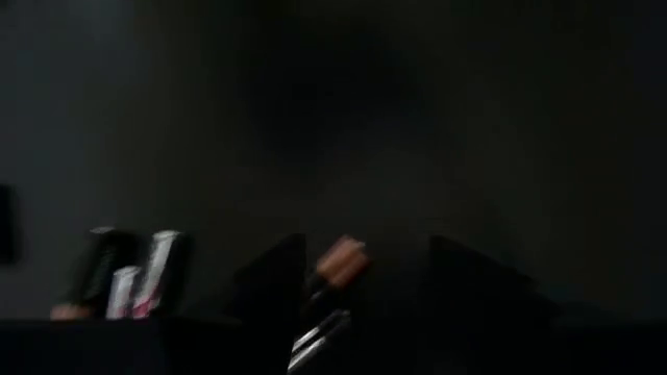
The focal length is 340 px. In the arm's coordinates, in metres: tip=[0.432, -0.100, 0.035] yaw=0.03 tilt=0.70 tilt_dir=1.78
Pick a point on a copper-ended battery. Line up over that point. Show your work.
Copper-ended battery: at (339, 258)
Going straight down, the gripper lands at: (371, 260)
Gap right in the image ≈ -0.011 m
Gap up in the image ≈ 0.000 m
Image right, in the arm's axes = (cos(yaw), sin(yaw)) = (cos(0.03), sin(0.03)) = (1.000, 0.030)
Image up, in the arm's axes = (-sin(yaw), cos(yaw)) = (-0.030, 1.000)
Move = gap right * image right + gap up * image up = -0.011 * (1.000, 0.030) + 0.000 * (-0.030, 1.000) = (-0.011, 0.000) m
Target = tip + move = (0.432, -0.100) + (-0.011, 0.000) = (0.421, -0.100) m
Length of the move = sqrt((-0.011)^2 + 0.000^2) = 0.011 m
Lined up to begin with (within 0.02 m)? 0.011 < 0.02, so yes
